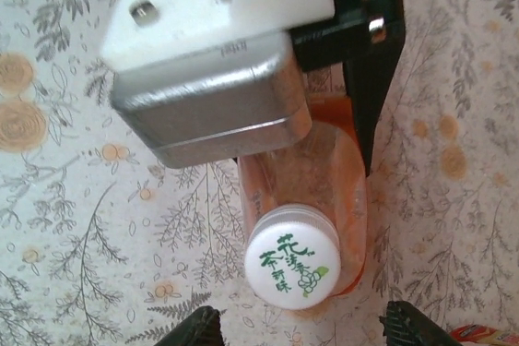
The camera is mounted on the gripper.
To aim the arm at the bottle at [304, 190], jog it 0.1 cm to the right and 0.3 cm up.
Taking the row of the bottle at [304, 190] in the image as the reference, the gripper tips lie below it.
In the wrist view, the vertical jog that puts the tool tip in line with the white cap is 0.8 cm up.
